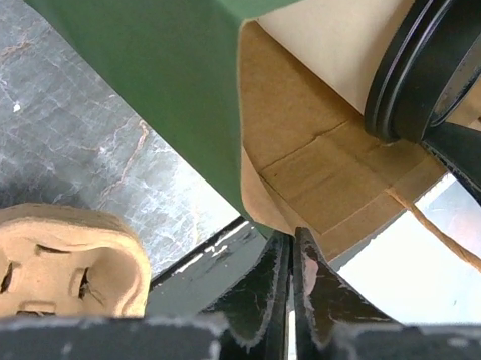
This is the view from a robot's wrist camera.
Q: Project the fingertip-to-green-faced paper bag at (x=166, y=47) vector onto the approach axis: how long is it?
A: Approx. 1.6 centimeters.
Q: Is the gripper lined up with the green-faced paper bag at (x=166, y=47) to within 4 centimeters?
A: Nope.
